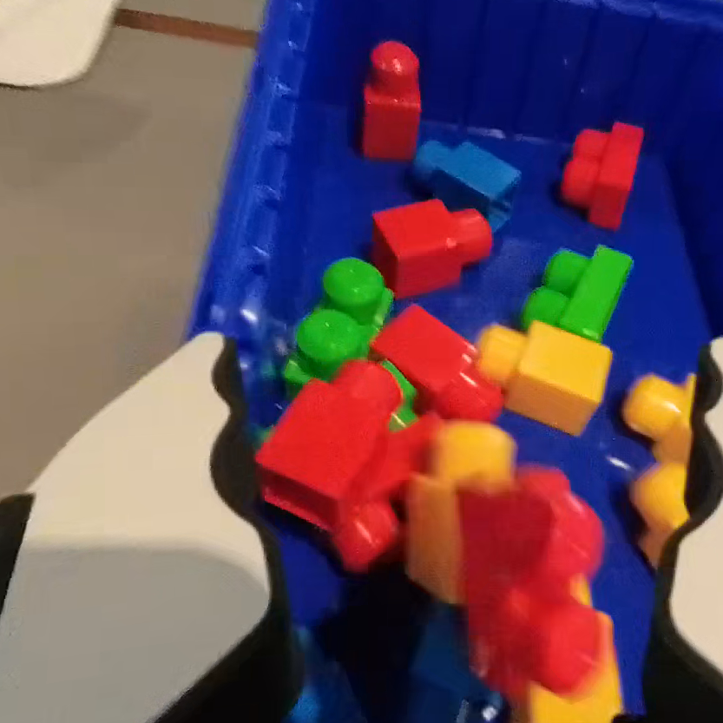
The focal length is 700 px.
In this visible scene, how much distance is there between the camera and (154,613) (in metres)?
0.075

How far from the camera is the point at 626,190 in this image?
14.83 inches

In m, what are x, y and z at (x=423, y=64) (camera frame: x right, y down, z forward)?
(0.042, -0.175, 0.420)

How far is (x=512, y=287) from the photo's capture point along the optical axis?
372mm

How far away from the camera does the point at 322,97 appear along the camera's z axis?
43.1 cm

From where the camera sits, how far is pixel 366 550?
0.248 metres

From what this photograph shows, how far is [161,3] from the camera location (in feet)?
1.630

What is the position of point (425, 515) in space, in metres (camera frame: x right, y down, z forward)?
(0.025, 0.052, 0.233)

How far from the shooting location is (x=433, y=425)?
263 millimetres

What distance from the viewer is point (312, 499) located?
0.776 feet
